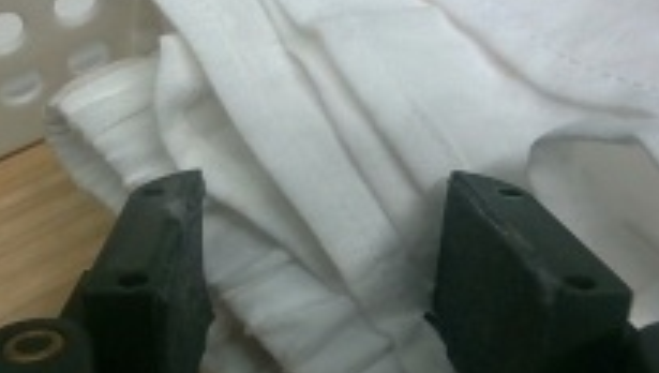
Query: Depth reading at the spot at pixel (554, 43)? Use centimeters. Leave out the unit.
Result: 16.0
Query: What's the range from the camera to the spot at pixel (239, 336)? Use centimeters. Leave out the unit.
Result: 11.0
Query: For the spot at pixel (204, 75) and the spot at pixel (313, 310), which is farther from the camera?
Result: spot at pixel (204, 75)
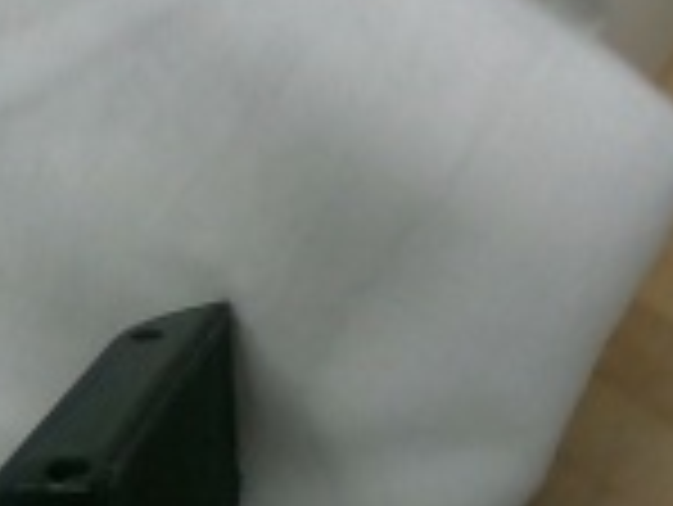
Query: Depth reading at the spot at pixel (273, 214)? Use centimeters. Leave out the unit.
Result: 9.8
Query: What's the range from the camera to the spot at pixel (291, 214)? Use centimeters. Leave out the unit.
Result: 9.8
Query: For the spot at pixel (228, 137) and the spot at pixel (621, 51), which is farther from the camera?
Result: spot at pixel (621, 51)
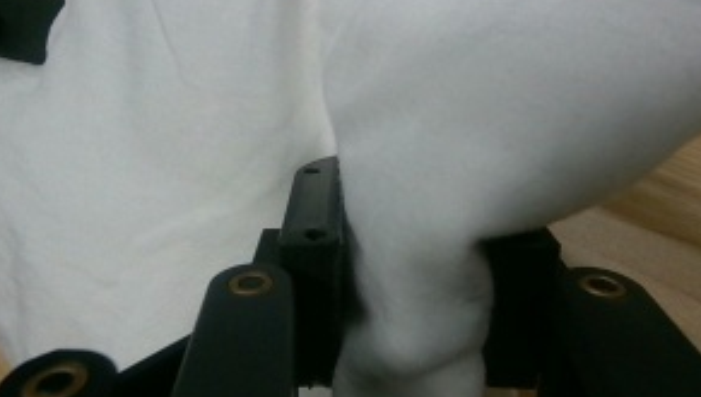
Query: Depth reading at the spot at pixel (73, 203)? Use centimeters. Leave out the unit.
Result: 12.8
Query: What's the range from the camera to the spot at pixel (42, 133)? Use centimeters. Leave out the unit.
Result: 13.9
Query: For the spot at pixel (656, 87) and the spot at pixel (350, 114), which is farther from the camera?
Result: spot at pixel (350, 114)
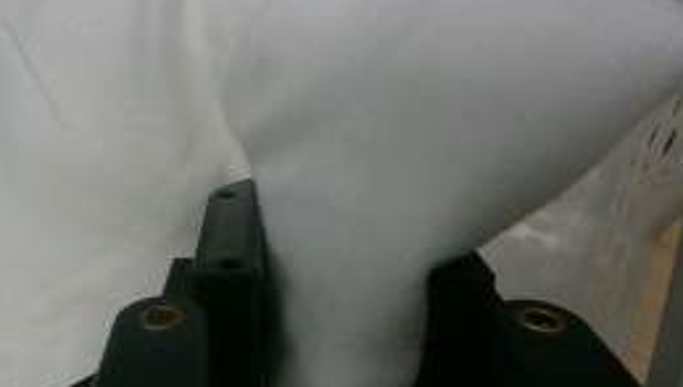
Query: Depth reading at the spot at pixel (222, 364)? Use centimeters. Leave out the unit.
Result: 7.2
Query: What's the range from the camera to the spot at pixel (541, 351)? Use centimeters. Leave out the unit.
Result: 6.8
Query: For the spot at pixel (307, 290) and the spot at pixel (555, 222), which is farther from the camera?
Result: spot at pixel (555, 222)
